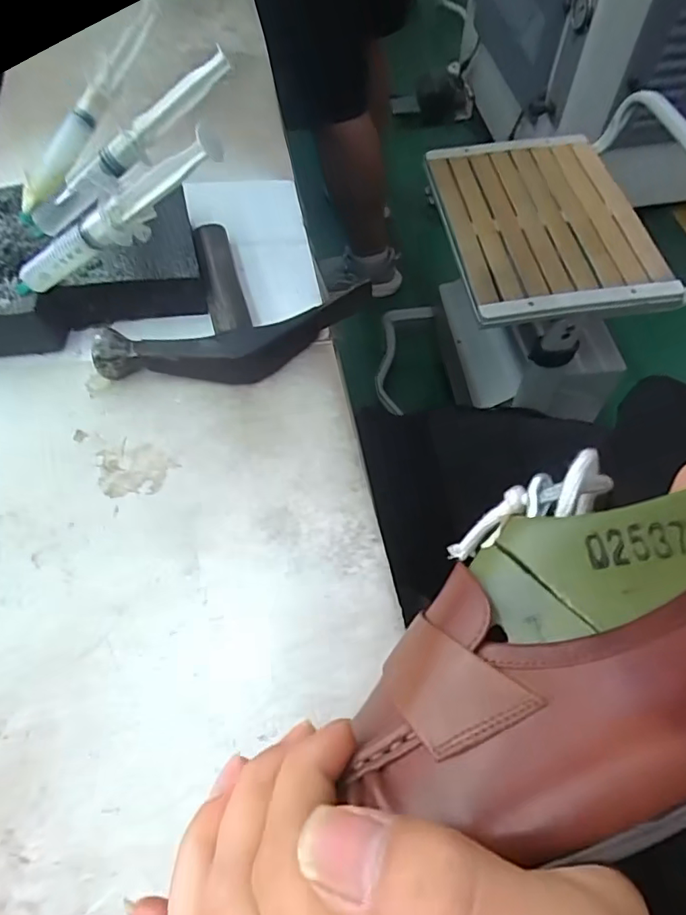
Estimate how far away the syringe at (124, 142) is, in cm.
32.1
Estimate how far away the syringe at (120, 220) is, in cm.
27.9
